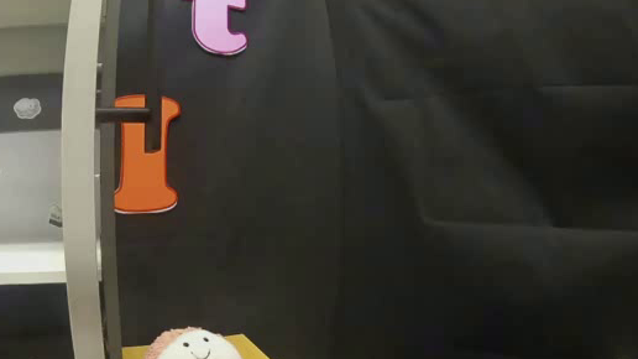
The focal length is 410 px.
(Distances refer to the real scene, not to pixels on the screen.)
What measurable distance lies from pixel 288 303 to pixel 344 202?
395 mm

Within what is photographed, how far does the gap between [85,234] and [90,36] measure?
4.53 inches

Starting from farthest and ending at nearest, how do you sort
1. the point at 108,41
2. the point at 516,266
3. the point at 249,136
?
the point at 249,136
the point at 516,266
the point at 108,41

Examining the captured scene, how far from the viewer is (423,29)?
1092mm

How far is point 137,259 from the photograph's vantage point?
0.894 metres

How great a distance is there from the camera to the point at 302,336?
1.156 meters

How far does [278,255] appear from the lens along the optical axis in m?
1.117

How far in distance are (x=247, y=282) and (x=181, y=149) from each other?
45.9 centimetres

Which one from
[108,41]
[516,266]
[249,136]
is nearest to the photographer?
[108,41]

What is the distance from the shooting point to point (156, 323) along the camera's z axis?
35.67 inches

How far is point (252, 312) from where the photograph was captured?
1.066 metres

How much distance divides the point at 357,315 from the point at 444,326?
0.978ft

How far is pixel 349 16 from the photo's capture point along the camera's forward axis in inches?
49.53

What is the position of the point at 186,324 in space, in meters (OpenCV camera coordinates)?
(-0.346, 0.445, 0.953)

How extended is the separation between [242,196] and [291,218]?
6.55 inches

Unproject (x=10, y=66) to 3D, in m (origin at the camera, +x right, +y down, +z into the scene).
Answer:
(-0.577, -0.297, 0.588)

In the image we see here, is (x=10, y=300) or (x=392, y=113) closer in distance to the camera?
(x=10, y=300)

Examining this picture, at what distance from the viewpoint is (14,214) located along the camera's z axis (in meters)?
0.599

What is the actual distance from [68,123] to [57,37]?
2.277 feet

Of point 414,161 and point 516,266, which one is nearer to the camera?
point 516,266

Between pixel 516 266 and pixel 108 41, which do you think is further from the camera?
pixel 516 266

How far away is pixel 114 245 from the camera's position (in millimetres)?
384

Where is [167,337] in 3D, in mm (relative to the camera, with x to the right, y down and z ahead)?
(-272, 334, 640)
